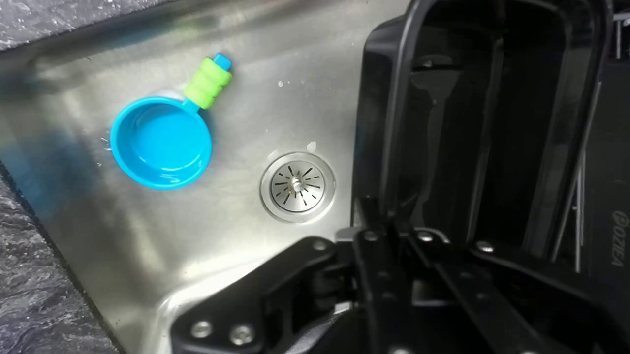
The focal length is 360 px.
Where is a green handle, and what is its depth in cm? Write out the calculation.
Pixel: (207, 83)
Edge pixels: (193, 101), (219, 66)
Size in the image = sqrt((219 - 193)**2 + (101 - 66)**2) = 44 px
Physical size ~ 5.1 cm
Depth = focal length * physical size / size in the image = 360 * 5.1 / 44 = 41.7 cm
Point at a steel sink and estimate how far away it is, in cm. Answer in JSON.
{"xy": [236, 206], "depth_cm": 54.5}
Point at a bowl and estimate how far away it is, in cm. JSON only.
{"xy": [162, 144], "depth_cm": 48.1}
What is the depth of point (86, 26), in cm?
30.7
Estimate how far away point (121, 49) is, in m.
0.437
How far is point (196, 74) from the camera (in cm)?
42.2
